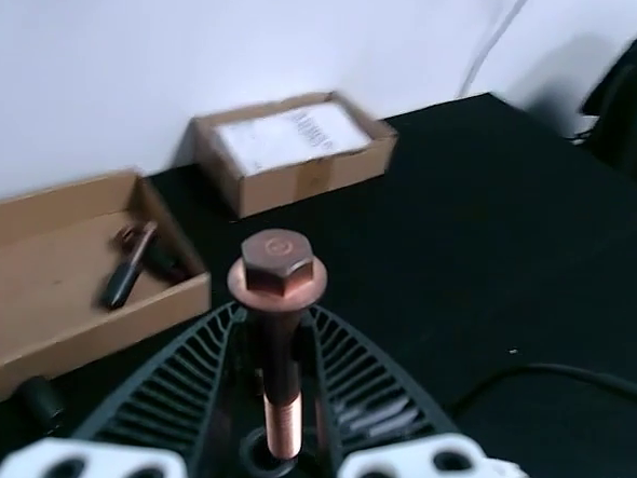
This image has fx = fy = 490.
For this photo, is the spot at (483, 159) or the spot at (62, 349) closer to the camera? the spot at (62, 349)
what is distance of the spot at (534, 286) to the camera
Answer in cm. 43.3 cm
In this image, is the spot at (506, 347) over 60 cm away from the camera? no
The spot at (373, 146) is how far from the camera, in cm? 47.0 cm
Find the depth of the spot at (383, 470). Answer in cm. 7.0 cm
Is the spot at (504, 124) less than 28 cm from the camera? no
